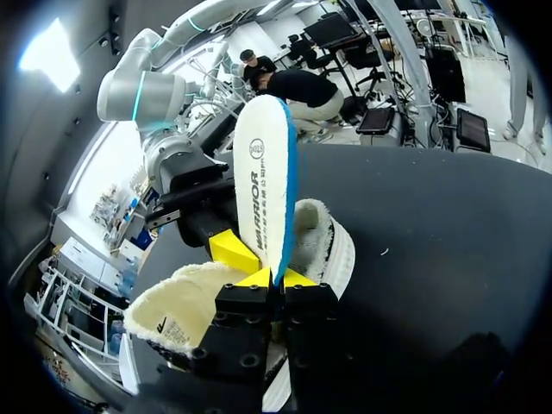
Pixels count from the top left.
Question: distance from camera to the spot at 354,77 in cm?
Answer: 205 cm

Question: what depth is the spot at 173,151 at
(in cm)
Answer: 22 cm

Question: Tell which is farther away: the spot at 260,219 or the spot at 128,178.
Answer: The spot at 128,178

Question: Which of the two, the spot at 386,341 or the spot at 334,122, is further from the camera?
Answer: The spot at 334,122

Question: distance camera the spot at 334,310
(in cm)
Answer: 7 cm

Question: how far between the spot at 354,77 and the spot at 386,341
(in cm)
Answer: 297 cm

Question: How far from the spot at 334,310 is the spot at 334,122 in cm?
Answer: 203 cm

